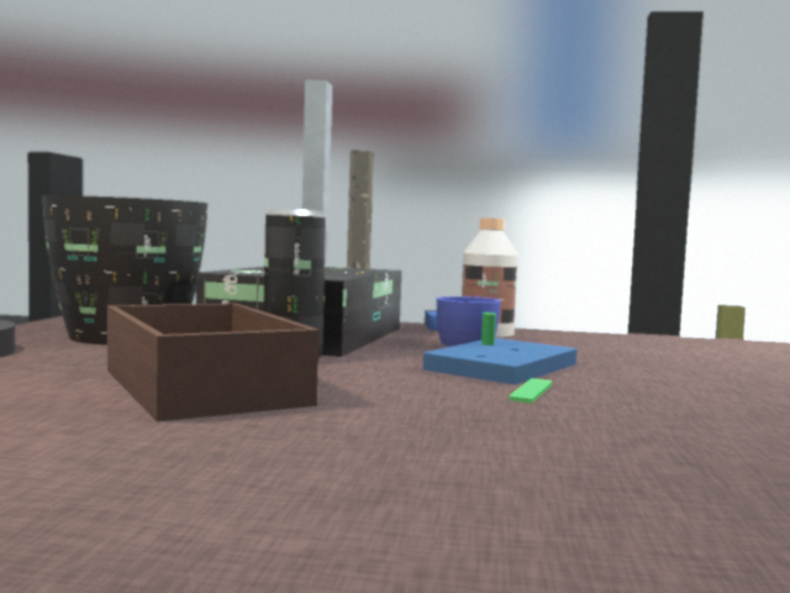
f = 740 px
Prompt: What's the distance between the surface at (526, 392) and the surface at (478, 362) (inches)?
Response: 3in

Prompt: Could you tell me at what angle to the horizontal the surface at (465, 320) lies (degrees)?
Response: 85 degrees

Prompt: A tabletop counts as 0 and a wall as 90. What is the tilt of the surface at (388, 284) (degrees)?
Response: 90 degrees

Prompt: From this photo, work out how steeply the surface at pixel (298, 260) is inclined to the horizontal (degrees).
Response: 90 degrees

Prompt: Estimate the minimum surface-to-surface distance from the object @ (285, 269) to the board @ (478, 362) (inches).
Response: 4in

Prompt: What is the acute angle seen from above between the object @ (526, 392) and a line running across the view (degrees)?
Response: 67 degrees

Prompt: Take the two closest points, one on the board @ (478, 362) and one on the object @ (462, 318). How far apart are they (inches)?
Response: 1in

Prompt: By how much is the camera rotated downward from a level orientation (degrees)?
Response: 5 degrees

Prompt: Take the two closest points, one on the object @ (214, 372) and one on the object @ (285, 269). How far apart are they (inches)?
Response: 1in

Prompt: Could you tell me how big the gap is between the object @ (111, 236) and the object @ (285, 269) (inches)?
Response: 4in

